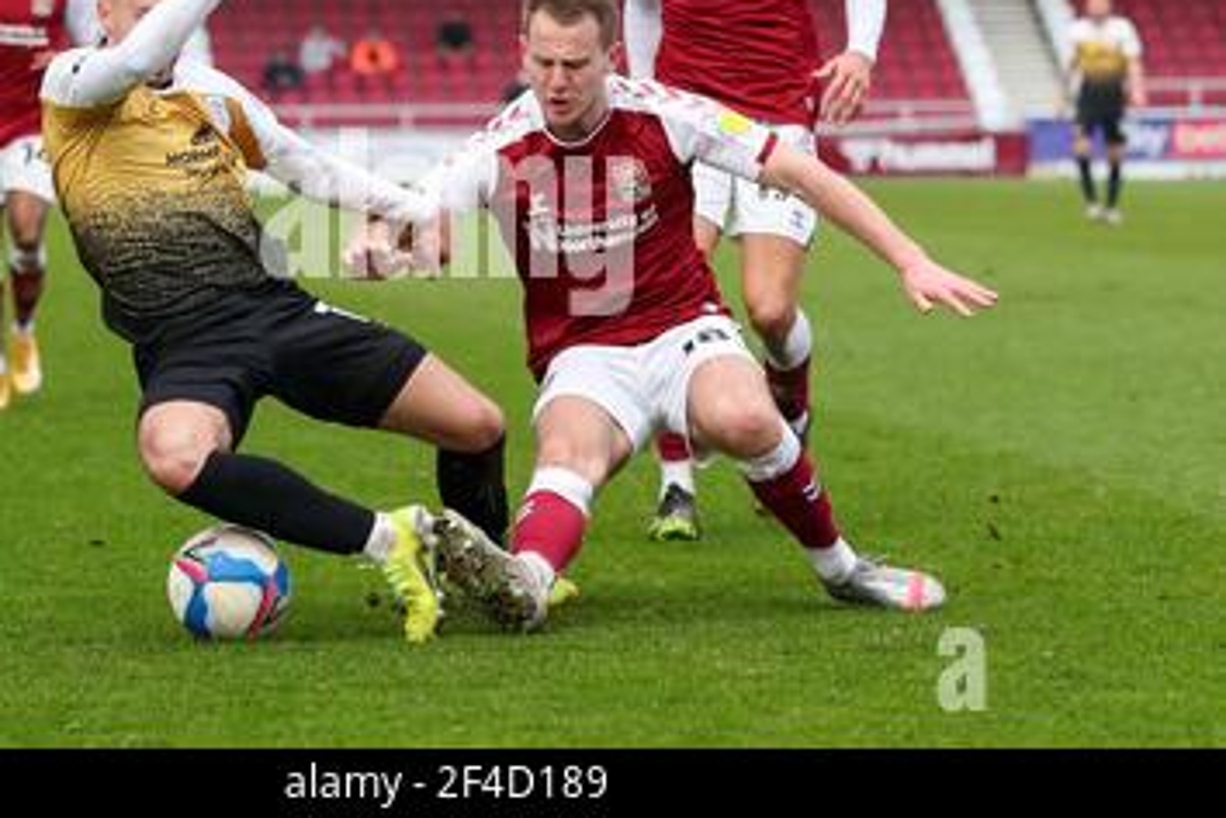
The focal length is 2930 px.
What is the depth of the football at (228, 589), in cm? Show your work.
Edge pixels: (165, 582), (291, 582)
Physical size ≈ 30.5 cm
Size in pixels = 291 - 165 = 126 px
Depth = focal length * physical size / size in pixels = 2930 * 30.5 / 126 = 709.2 cm
